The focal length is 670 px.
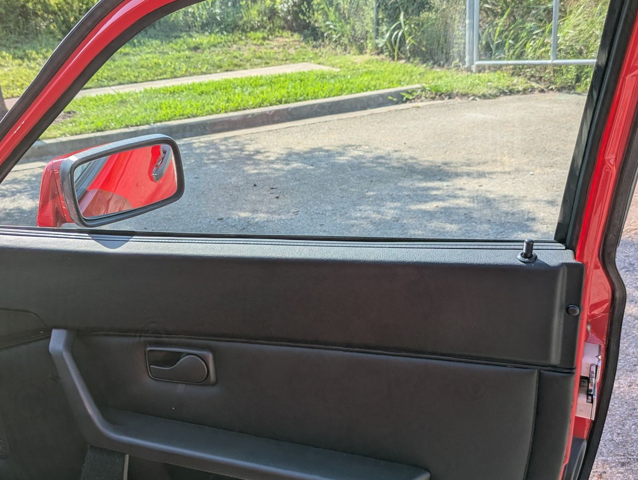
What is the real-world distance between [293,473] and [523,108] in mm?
938

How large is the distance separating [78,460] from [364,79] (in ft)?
3.90

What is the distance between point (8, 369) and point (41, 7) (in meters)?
2.76

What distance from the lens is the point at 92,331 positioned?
5.31ft

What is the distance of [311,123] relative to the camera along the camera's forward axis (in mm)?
1540

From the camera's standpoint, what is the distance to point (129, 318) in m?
1.60

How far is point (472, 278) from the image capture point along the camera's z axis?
139 cm

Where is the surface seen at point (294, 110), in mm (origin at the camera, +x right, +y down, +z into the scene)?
(-60, -310, 1595)

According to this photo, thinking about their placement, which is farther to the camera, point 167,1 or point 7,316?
point 7,316

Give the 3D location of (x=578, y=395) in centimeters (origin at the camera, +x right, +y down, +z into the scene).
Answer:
(55, 33, 145)

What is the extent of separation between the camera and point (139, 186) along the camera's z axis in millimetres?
1669

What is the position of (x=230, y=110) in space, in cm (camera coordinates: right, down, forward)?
(-22, -31, 162)

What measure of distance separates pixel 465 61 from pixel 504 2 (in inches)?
5.3

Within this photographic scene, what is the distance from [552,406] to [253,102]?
0.93 meters

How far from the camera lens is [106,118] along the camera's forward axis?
1.58 metres

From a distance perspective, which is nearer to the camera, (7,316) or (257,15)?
(257,15)

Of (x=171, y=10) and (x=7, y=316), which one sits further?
(x=7, y=316)

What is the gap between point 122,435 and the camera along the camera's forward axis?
1.63m

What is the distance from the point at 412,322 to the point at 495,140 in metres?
0.42

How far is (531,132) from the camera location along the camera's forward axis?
137 cm

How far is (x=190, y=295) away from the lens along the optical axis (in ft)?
5.10
